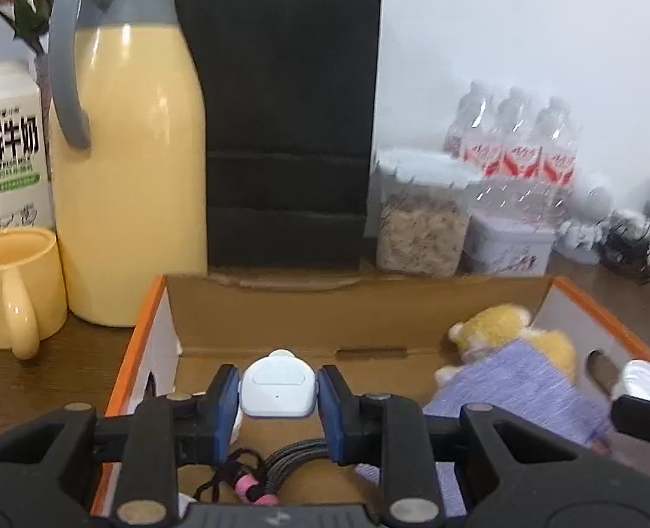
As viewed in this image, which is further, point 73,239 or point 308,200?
point 308,200

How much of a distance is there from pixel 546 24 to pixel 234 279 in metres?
0.568

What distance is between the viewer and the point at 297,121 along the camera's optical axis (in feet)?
1.530

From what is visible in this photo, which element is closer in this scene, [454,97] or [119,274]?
[119,274]

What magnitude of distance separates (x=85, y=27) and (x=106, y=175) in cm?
12.4

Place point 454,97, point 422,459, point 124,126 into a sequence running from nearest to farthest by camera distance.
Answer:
point 422,459 → point 124,126 → point 454,97

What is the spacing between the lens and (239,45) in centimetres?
43.5

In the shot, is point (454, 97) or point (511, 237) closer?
point (511, 237)

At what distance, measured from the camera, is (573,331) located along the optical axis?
338 mm

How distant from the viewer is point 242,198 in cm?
49.2

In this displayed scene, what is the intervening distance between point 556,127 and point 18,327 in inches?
26.25

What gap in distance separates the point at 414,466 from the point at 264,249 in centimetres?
44.7

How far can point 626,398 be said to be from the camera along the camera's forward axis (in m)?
0.177

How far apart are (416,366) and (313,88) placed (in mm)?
289

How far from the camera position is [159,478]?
0.067 meters

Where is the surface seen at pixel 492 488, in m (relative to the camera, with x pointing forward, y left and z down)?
(0.071, -0.030, 0.039)

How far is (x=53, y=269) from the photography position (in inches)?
13.30

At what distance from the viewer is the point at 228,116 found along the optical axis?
46.2cm

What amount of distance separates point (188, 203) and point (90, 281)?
107 millimetres

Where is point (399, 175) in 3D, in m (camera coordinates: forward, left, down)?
(0.475, -0.079, -0.091)

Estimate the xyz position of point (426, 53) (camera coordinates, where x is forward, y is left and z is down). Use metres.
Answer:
(0.555, -0.137, -0.274)

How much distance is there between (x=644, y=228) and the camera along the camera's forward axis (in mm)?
611

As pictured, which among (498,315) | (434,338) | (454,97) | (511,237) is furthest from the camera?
(454,97)
